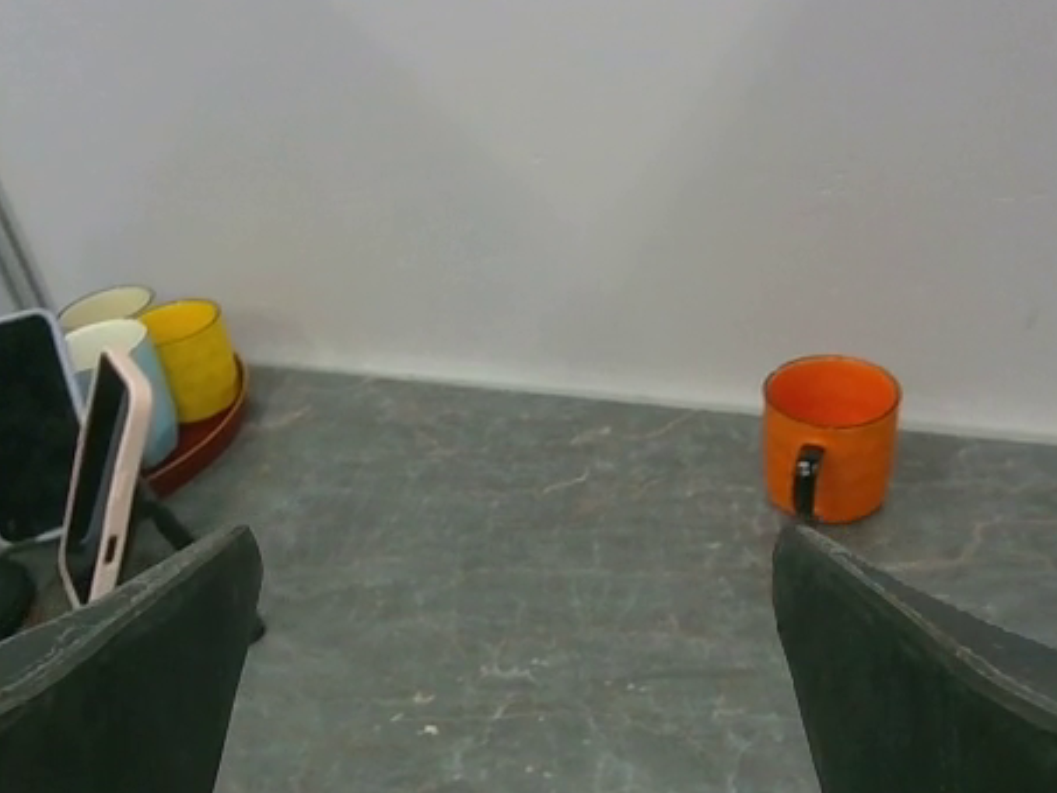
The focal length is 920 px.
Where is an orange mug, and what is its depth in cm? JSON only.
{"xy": [827, 404], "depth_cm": 63.4}
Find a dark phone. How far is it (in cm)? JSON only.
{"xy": [106, 399], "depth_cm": 51.7}
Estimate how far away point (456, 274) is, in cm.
81.0
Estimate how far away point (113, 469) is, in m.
0.49
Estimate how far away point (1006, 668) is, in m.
0.09
